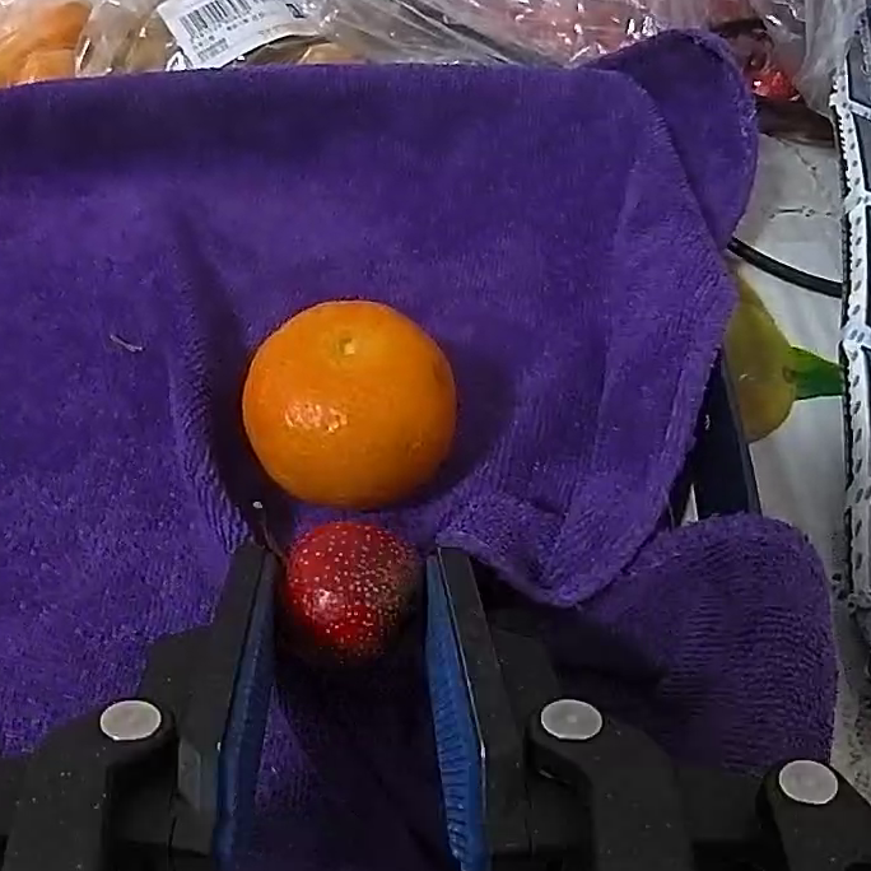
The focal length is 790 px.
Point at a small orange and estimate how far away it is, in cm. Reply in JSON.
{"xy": [345, 392], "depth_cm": 13.6}
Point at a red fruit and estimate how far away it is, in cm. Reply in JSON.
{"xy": [352, 576], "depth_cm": 11.1}
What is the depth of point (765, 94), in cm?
23.3
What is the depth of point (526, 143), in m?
0.198
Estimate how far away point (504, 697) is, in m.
0.083
